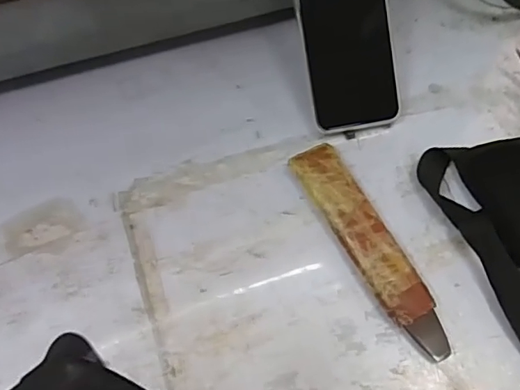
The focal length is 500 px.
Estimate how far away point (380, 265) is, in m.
0.371
